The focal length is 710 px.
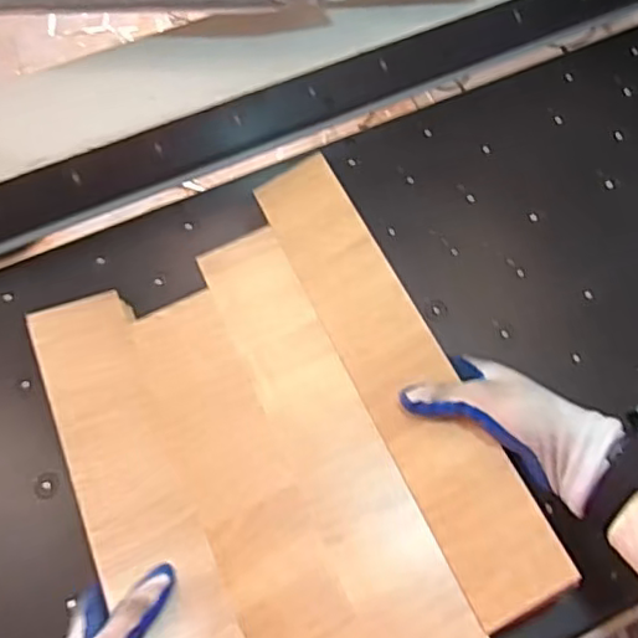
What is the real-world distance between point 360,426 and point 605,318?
0.289 metres

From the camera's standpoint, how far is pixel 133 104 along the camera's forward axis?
701mm

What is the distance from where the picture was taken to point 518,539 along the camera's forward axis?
1.795 ft

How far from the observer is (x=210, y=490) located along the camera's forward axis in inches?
22.78

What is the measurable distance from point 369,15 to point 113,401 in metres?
0.458

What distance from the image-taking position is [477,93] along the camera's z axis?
805 mm

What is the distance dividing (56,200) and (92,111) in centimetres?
13.7

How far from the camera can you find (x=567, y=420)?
1.732 feet

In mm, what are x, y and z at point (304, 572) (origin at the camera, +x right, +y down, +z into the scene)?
(-10, 170, 559)

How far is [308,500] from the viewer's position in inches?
22.66

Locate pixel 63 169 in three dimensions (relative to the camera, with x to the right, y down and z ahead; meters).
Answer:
(-0.286, -0.171, 0.779)

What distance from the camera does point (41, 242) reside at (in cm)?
78.0

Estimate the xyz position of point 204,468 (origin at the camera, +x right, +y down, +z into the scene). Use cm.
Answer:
(-8.8, 10.6, 58.5)

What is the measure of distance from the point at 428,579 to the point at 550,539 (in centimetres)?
9.0

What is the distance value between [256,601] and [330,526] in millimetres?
70

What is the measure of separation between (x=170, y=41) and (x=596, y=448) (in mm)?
566

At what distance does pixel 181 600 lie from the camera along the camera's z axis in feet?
1.794

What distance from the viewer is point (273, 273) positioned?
641 mm
